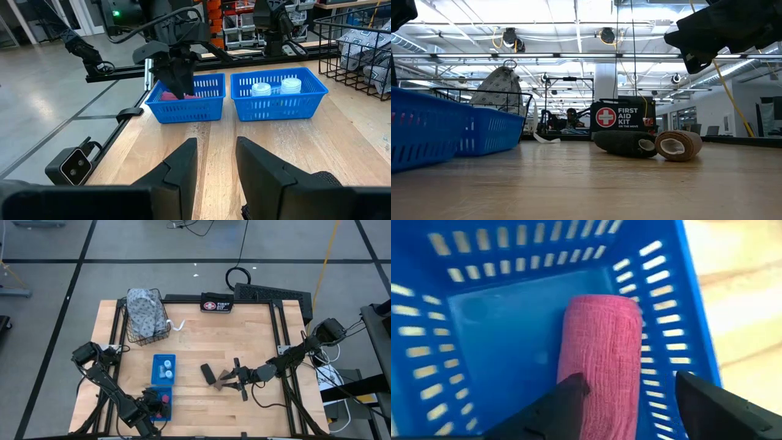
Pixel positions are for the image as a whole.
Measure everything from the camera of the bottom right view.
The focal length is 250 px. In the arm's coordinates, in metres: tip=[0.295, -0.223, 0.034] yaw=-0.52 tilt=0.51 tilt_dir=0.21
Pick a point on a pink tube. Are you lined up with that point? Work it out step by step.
Pink tube: at (601, 372)
Spot straight below the gripper: (623, 377)
Error right in the picture ≈ -0.010 m
Error up in the picture ≈ 0.002 m
Picture right, in the arm's axes = (cos(yaw), sin(yaw)) = (cos(-0.52), sin(-0.52)) = (0.868, -0.497)
Picture up, in the arm's axes = (-sin(yaw), cos(yaw)) = (0.497, 0.868)
Move = error right · picture right + error up · picture up = -0.010 · (0.868, -0.497) + 0.002 · (0.497, 0.868) = (-0.008, 0.007) m
New position = tip + move = (0.295, -0.223) + (-0.008, 0.007) = (0.287, -0.216) m
Distance to move = √((-0.008)² + 0.007²) = 0.011 m
Lined up (within 0.02 m)? 0.011 < 0.02, so yes
